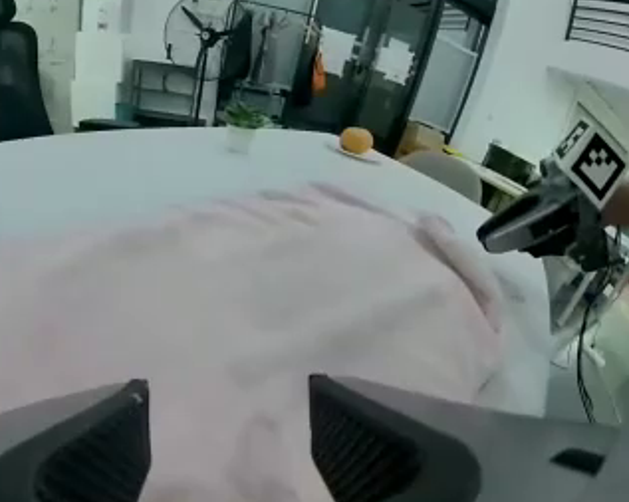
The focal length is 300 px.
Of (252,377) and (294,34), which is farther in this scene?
(294,34)

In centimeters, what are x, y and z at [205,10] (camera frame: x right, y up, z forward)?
(-93.7, 241.7, 232.8)

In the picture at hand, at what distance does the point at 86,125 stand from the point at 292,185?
2.748 ft

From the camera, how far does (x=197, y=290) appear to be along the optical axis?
0.681ft

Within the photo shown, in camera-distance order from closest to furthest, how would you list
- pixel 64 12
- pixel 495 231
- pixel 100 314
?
pixel 100 314 → pixel 495 231 → pixel 64 12

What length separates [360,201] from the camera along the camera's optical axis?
1.533ft

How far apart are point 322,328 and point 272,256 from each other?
8.6 cm

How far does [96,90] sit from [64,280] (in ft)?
10.403

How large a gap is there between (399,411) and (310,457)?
0.100 m

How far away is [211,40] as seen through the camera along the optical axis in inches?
82.29

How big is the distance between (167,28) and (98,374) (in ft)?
10.866

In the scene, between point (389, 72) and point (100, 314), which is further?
point (389, 72)

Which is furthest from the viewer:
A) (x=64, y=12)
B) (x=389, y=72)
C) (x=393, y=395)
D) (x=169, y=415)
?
(x=389, y=72)

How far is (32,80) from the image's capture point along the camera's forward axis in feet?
2.052

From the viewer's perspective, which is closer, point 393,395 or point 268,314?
point 393,395

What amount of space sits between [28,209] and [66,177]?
8.5 centimetres

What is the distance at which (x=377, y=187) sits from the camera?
564 millimetres

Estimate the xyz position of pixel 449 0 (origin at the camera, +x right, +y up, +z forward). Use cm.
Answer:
(203.7, 325.5, 334.1)

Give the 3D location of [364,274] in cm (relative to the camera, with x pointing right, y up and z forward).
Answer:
(4.9, -2.3, 30.3)

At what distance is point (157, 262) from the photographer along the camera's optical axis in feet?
0.704

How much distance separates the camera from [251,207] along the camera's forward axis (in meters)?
0.341

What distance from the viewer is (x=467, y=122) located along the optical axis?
4.171m

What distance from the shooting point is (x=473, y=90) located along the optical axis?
402.3 cm
